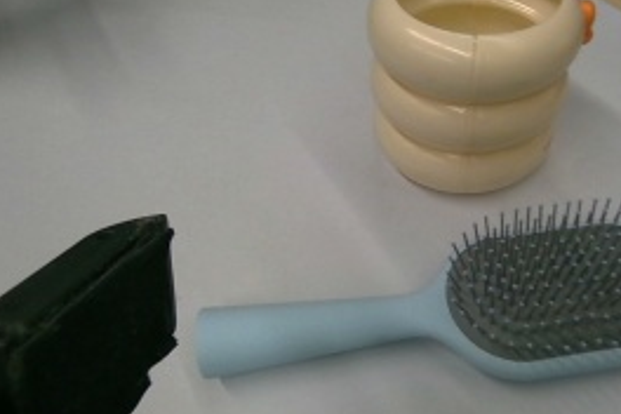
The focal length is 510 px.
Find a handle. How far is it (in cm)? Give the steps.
Location: (259, 337)
Endpoints: (198, 344), (416, 325)
Size in pixels = √((416 − 198)² + (344 − 325)²) = 219 px
Real size ≈ 9.6 cm
Depth = focal length × real size ÷ size in pixels = 510 × 9.6 ÷ 219 = 22.4 cm
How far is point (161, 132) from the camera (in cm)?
33.3
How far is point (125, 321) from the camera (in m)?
0.07
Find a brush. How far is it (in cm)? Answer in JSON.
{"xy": [546, 304], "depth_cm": 21.5}
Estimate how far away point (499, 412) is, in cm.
21.3
